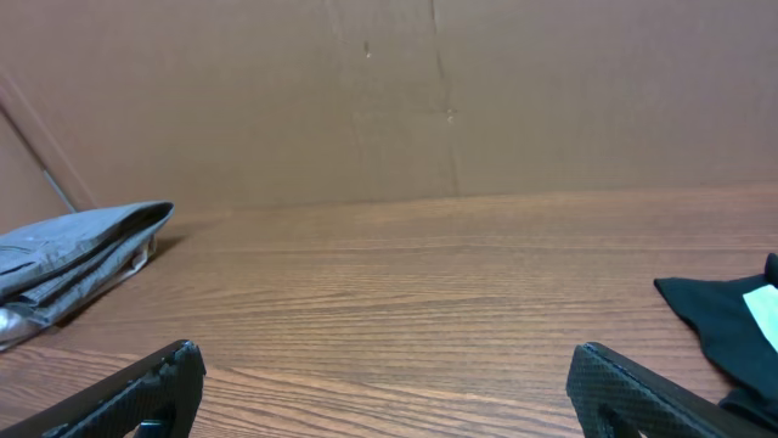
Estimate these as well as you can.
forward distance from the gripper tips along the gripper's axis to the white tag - 18 cm
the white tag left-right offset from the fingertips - 29 cm right
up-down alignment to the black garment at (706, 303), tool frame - 13 cm down
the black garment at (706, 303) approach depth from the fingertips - 20 cm
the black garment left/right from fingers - 27 cm right
